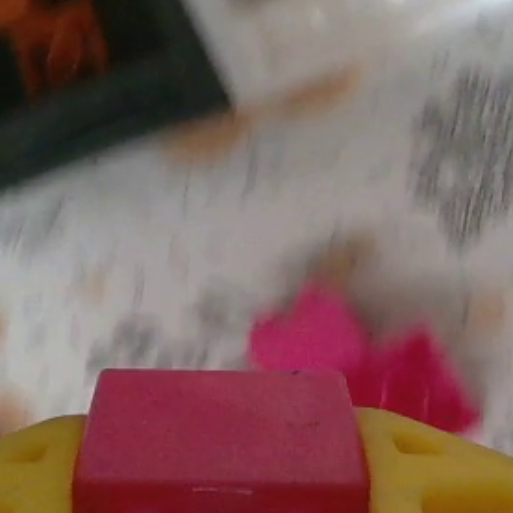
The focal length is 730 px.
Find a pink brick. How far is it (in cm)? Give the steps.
Pixel: (221, 449)
Opposite edges: (73, 496), (369, 496)
Span in pixels = 369 − 73 = 296 px
Actual span ≈ 2.9 cm
Depth = focal length × actual span / span in pixels = 730 × 2.9 / 296 = 7.2 cm
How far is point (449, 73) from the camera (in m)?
0.240
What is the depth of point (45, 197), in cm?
28.1
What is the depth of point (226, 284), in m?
0.249
